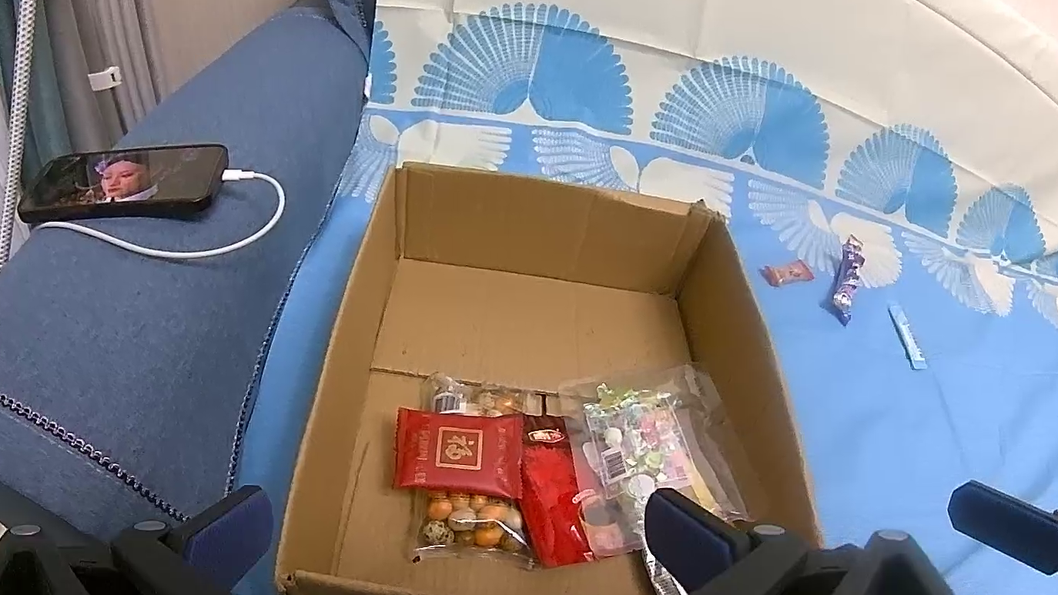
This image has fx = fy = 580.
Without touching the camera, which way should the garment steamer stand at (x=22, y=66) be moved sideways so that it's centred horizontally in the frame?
right
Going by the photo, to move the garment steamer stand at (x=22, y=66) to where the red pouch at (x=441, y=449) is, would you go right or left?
right
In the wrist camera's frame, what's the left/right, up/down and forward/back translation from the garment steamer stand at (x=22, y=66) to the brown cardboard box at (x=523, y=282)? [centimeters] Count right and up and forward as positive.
60.7, -29.6, 2.2
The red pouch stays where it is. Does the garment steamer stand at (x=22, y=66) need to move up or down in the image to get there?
down
